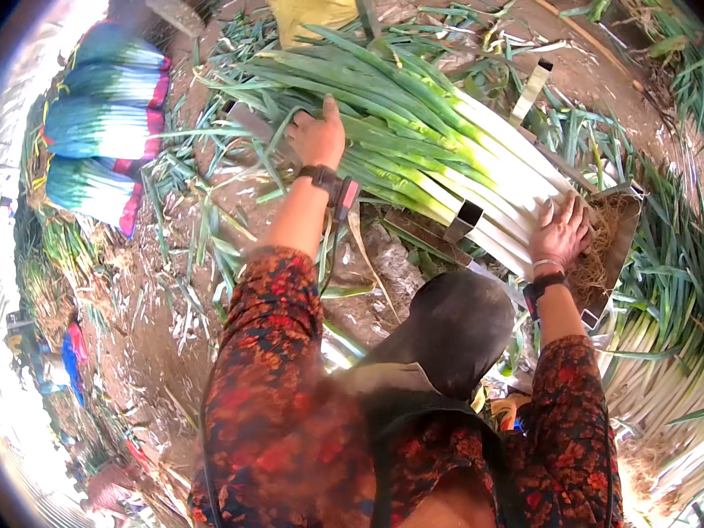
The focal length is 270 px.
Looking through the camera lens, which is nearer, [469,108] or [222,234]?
[469,108]

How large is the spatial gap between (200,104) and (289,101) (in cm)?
79.8

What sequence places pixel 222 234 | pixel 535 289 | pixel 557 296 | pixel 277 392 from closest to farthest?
pixel 277 392 < pixel 557 296 < pixel 535 289 < pixel 222 234

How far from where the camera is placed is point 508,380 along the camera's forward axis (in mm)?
637

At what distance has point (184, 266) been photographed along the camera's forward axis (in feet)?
3.111

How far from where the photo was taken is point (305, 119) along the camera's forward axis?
15.34 inches

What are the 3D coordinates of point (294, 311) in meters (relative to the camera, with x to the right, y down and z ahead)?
(-0.061, 0.050, 0.279)

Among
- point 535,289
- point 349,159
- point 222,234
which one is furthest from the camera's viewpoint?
point 222,234

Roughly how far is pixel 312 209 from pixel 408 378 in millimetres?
241

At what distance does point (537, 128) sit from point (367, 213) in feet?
1.799

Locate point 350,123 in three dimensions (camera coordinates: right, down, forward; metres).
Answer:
(-0.005, -0.231, 0.402)

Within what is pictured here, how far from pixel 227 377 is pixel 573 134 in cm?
98.0

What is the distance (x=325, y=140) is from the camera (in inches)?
14.71

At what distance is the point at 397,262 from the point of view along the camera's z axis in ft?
2.383

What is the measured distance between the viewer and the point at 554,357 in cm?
25.8

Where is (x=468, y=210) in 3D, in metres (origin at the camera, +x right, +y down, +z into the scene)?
(0.123, -0.058, 0.265)

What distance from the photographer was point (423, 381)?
0.943ft

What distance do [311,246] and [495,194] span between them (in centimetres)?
31.4

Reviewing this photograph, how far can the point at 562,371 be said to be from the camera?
23.6 cm

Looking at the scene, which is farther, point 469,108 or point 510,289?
point 510,289

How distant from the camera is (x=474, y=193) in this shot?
41.4 cm

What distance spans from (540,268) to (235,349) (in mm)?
443

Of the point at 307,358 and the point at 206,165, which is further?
the point at 206,165
